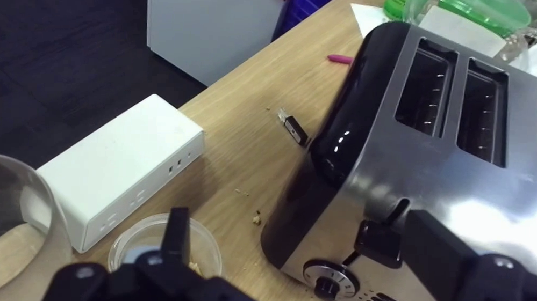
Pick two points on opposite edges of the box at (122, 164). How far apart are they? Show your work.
Real span: about 8.8 cm
Opposite edges: (98, 129), (146, 200)
Apparent span = sqrt((146 - 98)^2 + (200 - 129)^2) = 86 px
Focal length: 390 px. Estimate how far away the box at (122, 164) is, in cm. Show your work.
Depth = focal length * real span / apparent span = 390 * 8.8 / 86 = 39.9 cm
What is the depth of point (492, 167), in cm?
29.4
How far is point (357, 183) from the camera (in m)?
0.28
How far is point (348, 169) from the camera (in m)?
0.28
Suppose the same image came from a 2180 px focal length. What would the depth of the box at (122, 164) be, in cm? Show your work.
Depth = focal length * real span / apparent span = 2180 * 8.8 / 86 = 223.1 cm
